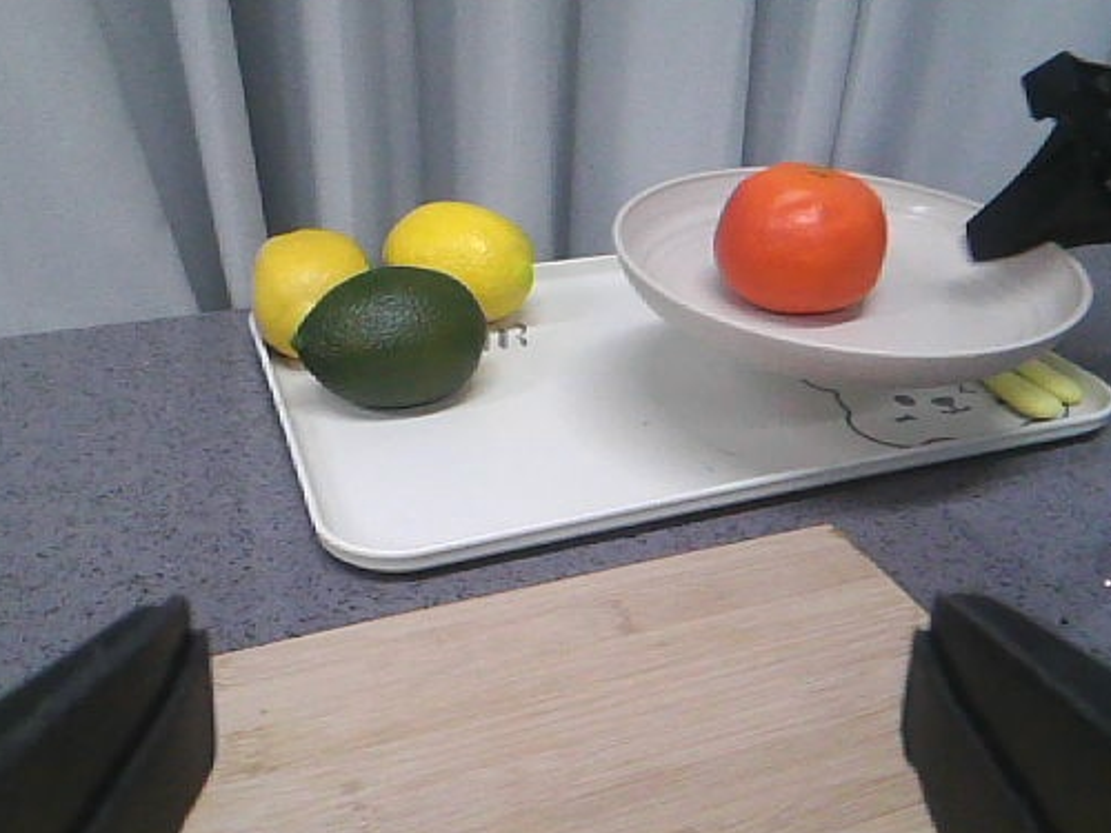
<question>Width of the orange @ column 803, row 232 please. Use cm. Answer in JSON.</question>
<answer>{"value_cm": 6.9}</answer>
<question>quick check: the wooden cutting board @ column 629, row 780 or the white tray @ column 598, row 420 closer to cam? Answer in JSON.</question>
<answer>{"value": "wooden cutting board"}</answer>
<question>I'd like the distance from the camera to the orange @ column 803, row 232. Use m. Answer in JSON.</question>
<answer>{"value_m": 0.436}</answer>
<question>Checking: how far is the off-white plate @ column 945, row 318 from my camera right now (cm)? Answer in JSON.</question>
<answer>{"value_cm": 46.8}</answer>
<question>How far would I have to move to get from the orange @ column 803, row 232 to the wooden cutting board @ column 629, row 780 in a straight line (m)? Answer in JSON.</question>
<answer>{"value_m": 0.235}</answer>
